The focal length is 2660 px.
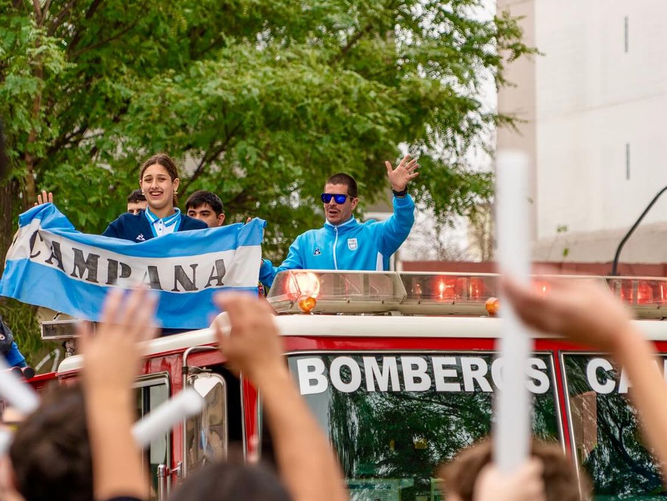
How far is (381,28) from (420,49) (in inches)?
33.9

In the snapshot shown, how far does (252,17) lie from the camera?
38.1 metres

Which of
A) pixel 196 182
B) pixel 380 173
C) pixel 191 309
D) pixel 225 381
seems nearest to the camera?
pixel 225 381

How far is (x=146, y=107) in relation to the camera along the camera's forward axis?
33.0m

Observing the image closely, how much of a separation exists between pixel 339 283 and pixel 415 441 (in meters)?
1.08

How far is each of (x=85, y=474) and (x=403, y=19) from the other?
37142 mm

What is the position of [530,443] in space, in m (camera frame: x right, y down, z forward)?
(0.40, 0.39, 5.34)

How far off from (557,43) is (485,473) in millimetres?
75837

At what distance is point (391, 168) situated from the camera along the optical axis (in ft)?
51.6

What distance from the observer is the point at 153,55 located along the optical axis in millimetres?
35816

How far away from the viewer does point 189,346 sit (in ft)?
38.9

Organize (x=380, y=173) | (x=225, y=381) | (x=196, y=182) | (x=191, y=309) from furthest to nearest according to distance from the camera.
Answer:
1. (x=380, y=173)
2. (x=196, y=182)
3. (x=191, y=309)
4. (x=225, y=381)

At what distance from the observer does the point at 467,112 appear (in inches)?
1684

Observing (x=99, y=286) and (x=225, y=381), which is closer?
(x=225, y=381)

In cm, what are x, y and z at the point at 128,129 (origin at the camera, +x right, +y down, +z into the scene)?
(-260, -153, 3372)

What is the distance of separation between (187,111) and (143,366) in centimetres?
2057

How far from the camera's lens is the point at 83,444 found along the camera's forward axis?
16.5 ft

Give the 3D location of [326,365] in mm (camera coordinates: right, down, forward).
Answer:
(-32, 489, 11307)

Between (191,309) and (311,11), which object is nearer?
(191,309)

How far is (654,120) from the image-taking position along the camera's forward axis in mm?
75125

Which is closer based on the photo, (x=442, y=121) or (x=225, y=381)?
(x=225, y=381)

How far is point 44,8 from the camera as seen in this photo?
33.6 meters

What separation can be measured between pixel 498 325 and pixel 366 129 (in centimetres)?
2298
